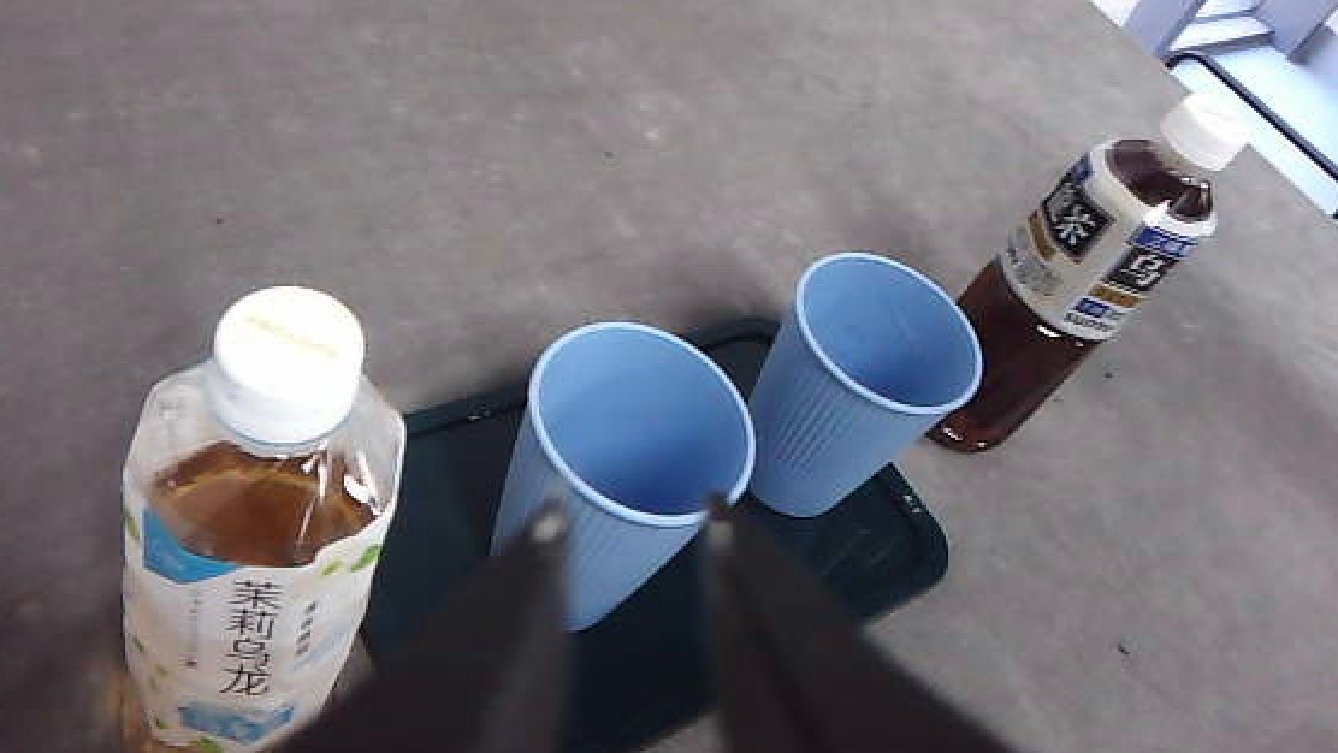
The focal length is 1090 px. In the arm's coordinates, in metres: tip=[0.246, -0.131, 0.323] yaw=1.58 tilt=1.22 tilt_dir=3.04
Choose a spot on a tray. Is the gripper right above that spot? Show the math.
Tray: at (879, 549)
Spot straight below the gripper: below the image
Gap right in the image ≈ 0.197 m
Gap up in the image ≈ 0.221 m
Image right, in the arm's axes = (cos(yaw), sin(yaw)) = (cos(1.58), sin(1.58)) = (-0.009, 1.000)
Image up, in the arm's axes = (-sin(yaw), cos(yaw)) = (-1.000, -0.009)
Move = gap right × image right + gap up × image up = 0.197 × (-0.009, 1.000) + 0.221 × (-1.000, -0.009) = (-0.223, 0.195) m
Goal = tip + move = (0.246, -0.131) + (-0.223, 0.195) = (0.023, 0.064) m
Distance to move = √((-0.223)² + 0.195²) = 0.296 m
Lined up (within 0.02 m)? 0.296 ≥ 0.02, so no
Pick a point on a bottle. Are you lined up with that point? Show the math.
Bottle: at (1132, 208)
Spot straight below the gripper: below the image
Gap right in the image ≈ 0.239 m
Gap up in the image ≈ 0.276 m
Image right, in the arm's axes = (cos(yaw), sin(yaw)) = (cos(1.58), sin(1.58)) = (-0.009, 1.000)
Image up, in the arm's axes = (-sin(yaw), cos(yaw)) = (-1.000, -0.009)
Move = gap right × image right + gap up × image up = 0.239 × (-0.009, 1.000) + 0.276 × (-1.000, -0.009) = (-0.278, 0.237) m
Goal = tip + move = (0.246, -0.131) + (-0.278, 0.237) = (-0.032, 0.106) m
Distance to move = √((-0.278)² + 0.237²) = 0.365 m
Lined up (within 0.02 m)? 0.365 ≥ 0.02, so no
